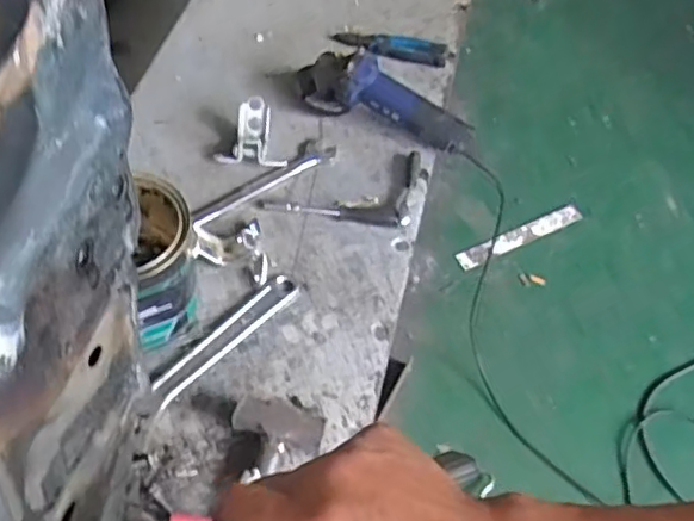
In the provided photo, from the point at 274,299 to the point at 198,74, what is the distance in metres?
0.49

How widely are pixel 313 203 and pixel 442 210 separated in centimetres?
75.0

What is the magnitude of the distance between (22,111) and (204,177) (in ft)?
2.95

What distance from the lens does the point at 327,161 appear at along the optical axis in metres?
1.12

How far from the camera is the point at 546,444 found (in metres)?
1.47

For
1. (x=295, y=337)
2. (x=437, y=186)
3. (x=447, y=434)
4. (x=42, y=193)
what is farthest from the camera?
(x=437, y=186)

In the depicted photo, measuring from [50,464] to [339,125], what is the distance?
3.095 ft

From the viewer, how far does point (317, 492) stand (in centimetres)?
29.9

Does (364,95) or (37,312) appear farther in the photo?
(364,95)

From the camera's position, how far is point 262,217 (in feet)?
3.42

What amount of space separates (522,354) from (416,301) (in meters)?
0.26

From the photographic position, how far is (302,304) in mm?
964

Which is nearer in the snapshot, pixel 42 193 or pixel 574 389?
pixel 42 193

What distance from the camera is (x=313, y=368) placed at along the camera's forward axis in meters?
0.91

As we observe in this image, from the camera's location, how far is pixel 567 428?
1469mm

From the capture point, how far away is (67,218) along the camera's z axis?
217mm

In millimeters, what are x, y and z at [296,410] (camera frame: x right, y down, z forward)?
(-59, 176, 833)

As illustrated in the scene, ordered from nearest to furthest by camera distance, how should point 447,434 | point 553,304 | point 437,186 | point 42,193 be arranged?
point 42,193
point 447,434
point 553,304
point 437,186

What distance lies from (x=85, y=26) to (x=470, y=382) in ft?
4.45

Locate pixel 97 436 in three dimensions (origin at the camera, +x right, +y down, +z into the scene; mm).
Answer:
(-117, 82, 329)

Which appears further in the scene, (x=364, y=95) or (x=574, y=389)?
(x=574, y=389)

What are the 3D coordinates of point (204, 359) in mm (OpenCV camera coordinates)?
(-179, 124, 894)

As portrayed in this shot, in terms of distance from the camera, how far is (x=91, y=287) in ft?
0.81
